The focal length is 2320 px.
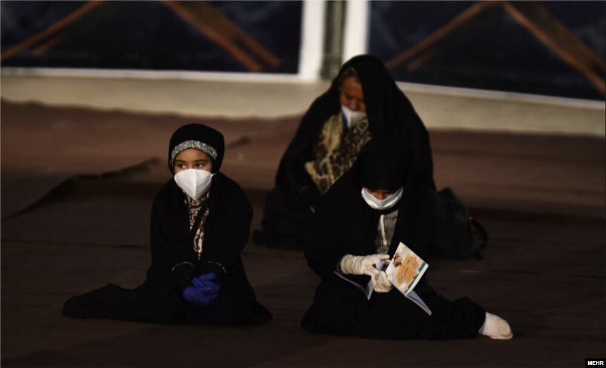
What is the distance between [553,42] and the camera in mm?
23769

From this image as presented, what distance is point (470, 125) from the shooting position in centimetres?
2225

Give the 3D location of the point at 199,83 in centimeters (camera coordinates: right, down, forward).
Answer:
(-110, -107, 2473)

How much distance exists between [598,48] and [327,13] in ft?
10.5

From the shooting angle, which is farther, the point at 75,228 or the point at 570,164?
the point at 570,164

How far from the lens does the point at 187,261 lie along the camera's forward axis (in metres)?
8.94

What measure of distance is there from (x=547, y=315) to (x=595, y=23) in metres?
13.7

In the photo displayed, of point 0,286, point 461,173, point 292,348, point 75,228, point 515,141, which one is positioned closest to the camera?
point 292,348

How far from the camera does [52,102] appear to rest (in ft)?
74.0

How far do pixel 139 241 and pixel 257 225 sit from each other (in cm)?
152

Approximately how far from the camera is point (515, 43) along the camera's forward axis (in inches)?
947

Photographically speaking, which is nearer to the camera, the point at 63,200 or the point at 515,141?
the point at 63,200

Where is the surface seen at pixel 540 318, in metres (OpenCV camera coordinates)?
(1.01, 0.57, 9.92)

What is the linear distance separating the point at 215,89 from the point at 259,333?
1551cm

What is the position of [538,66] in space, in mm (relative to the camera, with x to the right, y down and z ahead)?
(2427, -1212, 23986)

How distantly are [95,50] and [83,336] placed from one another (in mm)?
16800

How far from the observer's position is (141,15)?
25319mm

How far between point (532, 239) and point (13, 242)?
3242 millimetres

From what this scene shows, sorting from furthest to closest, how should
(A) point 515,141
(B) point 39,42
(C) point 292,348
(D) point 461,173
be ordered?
(B) point 39,42, (A) point 515,141, (D) point 461,173, (C) point 292,348

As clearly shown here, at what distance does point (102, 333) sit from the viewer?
871cm

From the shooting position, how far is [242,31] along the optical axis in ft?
83.5

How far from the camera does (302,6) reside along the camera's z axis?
25276mm

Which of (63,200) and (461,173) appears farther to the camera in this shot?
(461,173)
